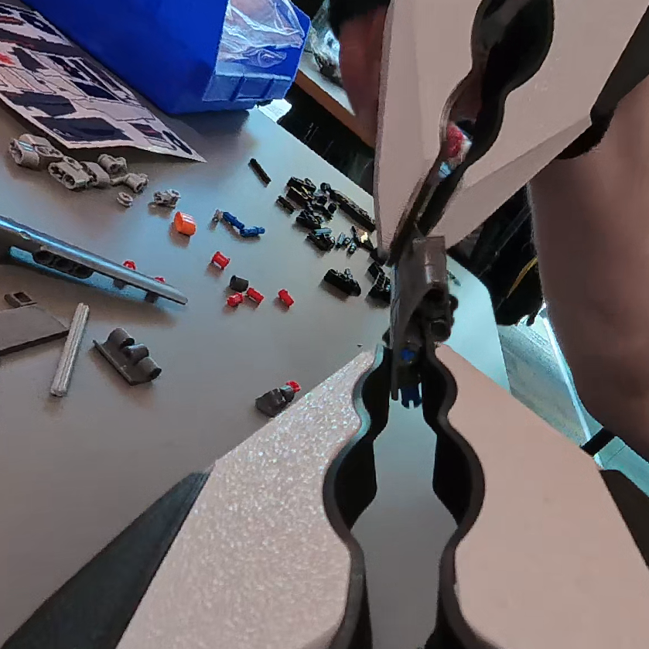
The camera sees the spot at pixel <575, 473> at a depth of 0.087 m.
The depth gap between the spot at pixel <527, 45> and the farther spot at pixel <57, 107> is 0.224 m.
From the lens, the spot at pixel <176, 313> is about 0.317 m away.
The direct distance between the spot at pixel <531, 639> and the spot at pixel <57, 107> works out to 0.411 m.
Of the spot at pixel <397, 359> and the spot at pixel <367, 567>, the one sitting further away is the spot at pixel <367, 567>.
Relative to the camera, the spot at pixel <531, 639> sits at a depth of 0.062 m.
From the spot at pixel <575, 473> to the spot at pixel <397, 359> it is 0.056 m.
